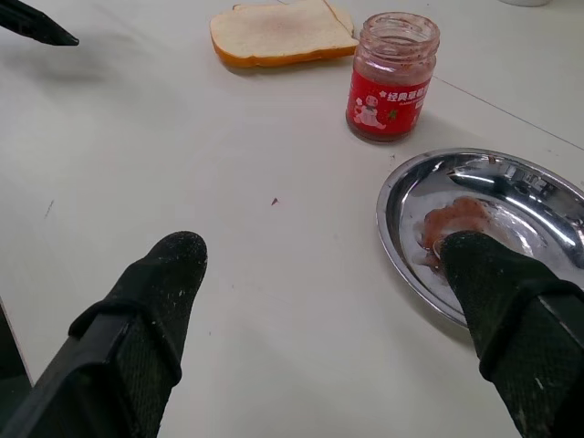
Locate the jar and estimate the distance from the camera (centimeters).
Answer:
(391, 78), 24.6 centimeters

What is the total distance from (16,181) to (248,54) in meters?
0.226

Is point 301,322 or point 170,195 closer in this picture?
point 301,322

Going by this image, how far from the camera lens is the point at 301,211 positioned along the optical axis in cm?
24.6

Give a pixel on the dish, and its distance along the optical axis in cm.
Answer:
[511, 196], 24.5 cm

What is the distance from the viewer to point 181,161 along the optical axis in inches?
10.82

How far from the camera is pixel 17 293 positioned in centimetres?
20.8

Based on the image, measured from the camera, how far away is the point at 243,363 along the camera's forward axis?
184 mm

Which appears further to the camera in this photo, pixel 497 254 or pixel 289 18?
pixel 289 18

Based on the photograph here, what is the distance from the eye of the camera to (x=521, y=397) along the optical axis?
0.069 metres

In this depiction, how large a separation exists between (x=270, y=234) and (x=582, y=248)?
187mm

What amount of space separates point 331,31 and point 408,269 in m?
0.298

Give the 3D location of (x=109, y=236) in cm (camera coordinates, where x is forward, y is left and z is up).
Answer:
(23.2, 11.6, -1.1)

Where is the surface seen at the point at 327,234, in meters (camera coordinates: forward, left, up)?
(0.234, -0.026, -0.010)

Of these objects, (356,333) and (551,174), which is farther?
(551,174)

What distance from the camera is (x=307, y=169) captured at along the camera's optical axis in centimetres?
27.1

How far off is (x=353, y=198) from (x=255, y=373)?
0.133 meters

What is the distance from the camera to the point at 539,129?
305mm

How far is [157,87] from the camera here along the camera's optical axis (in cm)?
33.6
